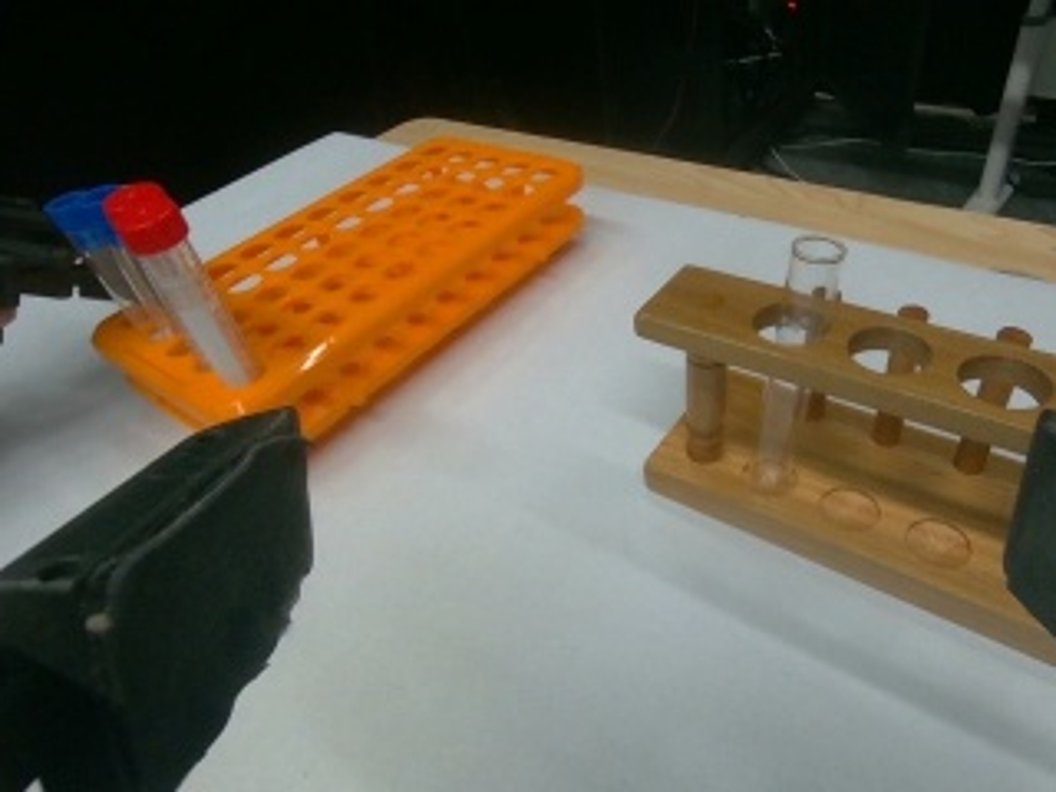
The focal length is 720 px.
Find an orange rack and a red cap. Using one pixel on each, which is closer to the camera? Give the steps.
Orange rack: pixel (354, 285), depth: about 33.7 cm
Red cap: pixel (140, 206), depth: about 24.3 cm
Comparison: 24.3 < 33.7
Closer to the camera: red cap
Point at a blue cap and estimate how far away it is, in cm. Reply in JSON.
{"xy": [77, 209], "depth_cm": 27.3}
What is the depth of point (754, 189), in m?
0.507
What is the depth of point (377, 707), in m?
0.230
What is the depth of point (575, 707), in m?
0.222
